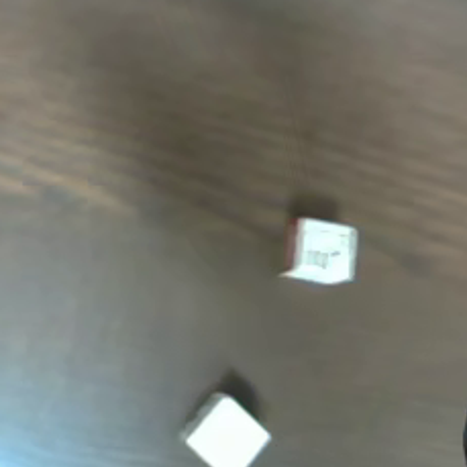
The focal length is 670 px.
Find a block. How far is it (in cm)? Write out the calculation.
Position in the image: (227, 437)
Opposite edges: (201, 412), (251, 462)
Size in the image = sqrt((251 - 201)**2 + (462 - 412)**2) = 71 px
Physical size ~ 3.5 cm
Depth = focal length * physical size / size in the image = 670 * 3.5 / 71 = 33.0 cm
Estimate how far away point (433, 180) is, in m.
0.418
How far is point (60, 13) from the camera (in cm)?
41.8
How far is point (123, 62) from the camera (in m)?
0.415
